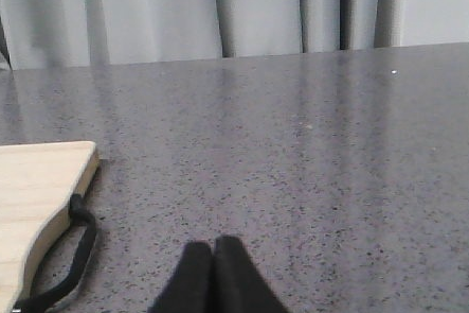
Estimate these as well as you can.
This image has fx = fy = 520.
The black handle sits 152 mm from the gripper's fingertips.
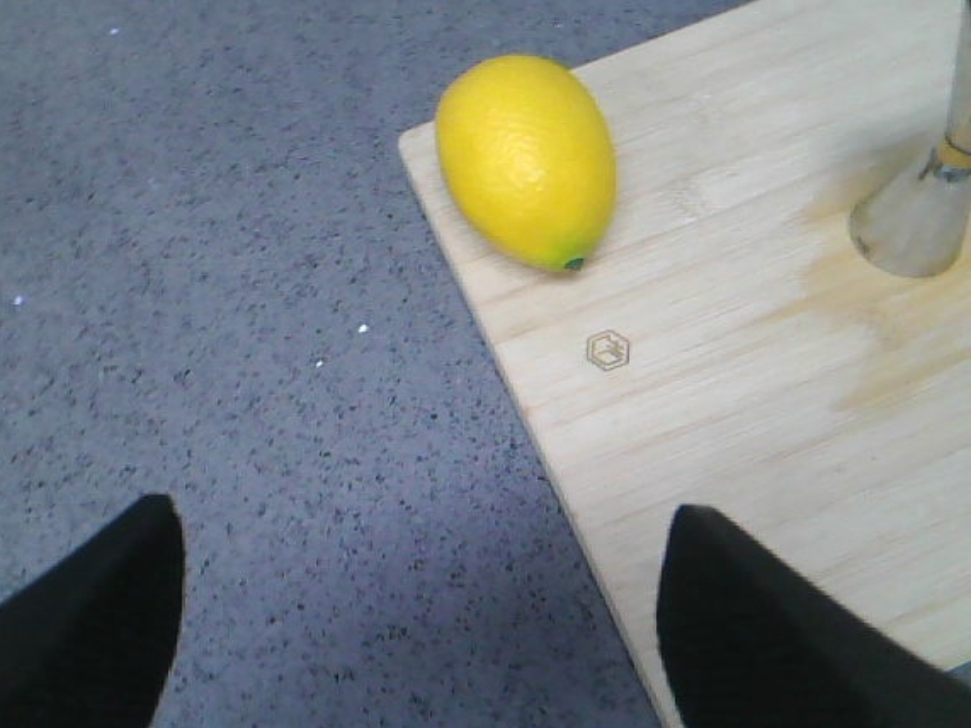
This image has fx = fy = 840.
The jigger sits 274 mm from the gripper's fingertips.
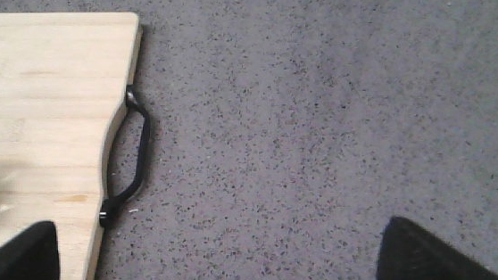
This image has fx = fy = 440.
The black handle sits 173 mm from the gripper's fingertips.
